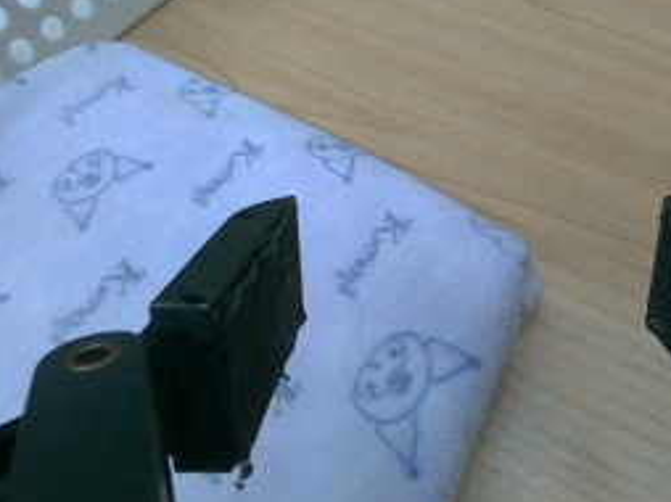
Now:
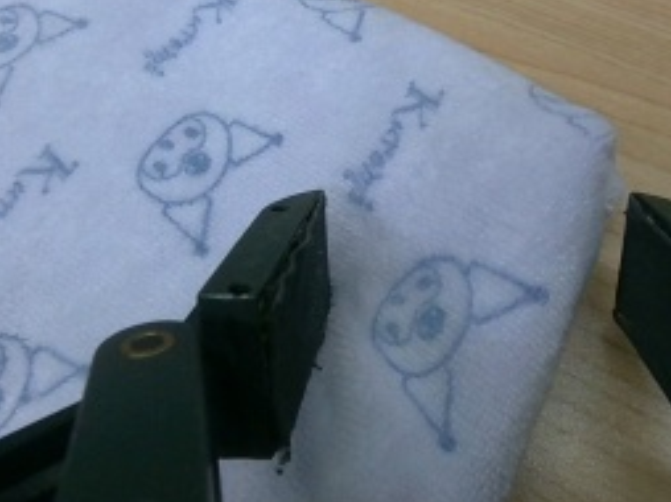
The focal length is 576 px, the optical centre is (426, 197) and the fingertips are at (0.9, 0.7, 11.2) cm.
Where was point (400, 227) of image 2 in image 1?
[377, 311]
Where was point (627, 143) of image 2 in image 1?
[549, 254]
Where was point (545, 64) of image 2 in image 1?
[491, 192]
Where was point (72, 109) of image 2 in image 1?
[141, 231]
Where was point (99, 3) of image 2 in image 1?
[160, 151]
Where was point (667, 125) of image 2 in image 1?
[579, 239]
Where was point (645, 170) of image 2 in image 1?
[562, 274]
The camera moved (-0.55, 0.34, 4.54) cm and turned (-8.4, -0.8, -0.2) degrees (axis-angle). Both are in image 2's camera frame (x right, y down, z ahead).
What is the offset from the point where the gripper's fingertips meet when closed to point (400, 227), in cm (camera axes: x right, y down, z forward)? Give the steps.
In image 1: (377, 311)
Lens distortion: small, but the shift is too small to rely on once the turn is undone
Depth by eye: about 9.6 cm
Right of the camera = (x - centre x) * depth / focal length = (400 - 426) * 9.6 / 576 = -0.4 cm
Down from the camera = (y - centre y) * depth / focal length = (227 - 197) * 9.6 / 576 = 0.5 cm
From the fingertips = (right, down, depth) - fingertips = (-0.4, 0.5, 9.6) - (0.9, 0.7, 11.2) = (-1.3, -0.2, -1.6) cm
Between the fingers? yes
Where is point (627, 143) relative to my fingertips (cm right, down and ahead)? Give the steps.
In image 1: (549, 254)
Lens distortion: small
With the camera's turn undone = (549, 254) rotated by (8.4, 0.8, 0.2) degrees = (557, 170)
Parallax in x = 557 - 627 = -70 px
Pixels from centre = 557 - 426 = 131 px
Depth = (focal length * move right - pixels from centre * move ahead) / parallax = (576 * (-0.55) - 131 * 4.54) / (-70) = (-316.8 - 594.74) / (-70) = -911.54 / (-70) = 13.0 cm
Right of the camera = (x - centre x) * depth / focal length = (627 - 426) * 13.0 / 576 = 4.5 cm
Down from the camera = (y - centre y) * depth / focal length = (143 - 197) * 13.0 / 576 = -1.2 cm
From the fingertips = (right, down, depth) - fingertips = (4.5, -1.2, 13.0) - (0.9, 0.7, 11.2) = (3.6, -1.9, 1.8) cm
Between the fingers? no
